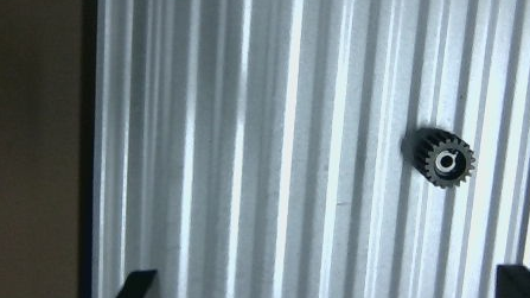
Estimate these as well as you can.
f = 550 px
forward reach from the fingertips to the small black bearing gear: 6.5 cm
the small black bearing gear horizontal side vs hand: Right
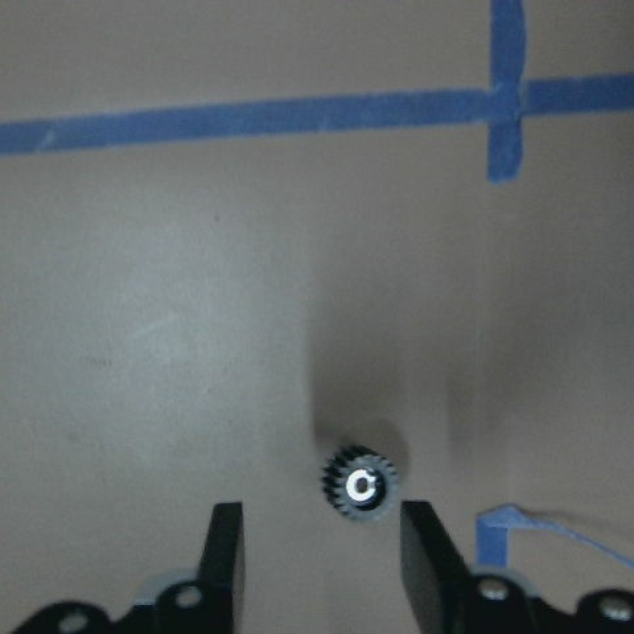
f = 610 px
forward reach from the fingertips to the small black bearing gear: 3.8 cm
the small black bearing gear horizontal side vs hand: Right
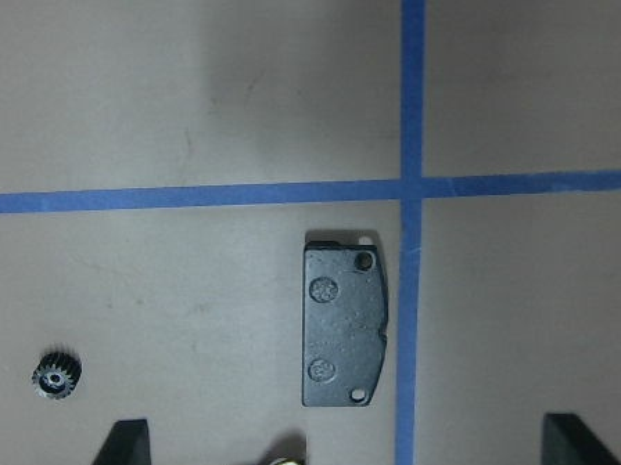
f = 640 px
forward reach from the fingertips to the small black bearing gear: 16.1 cm
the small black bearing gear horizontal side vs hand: Left
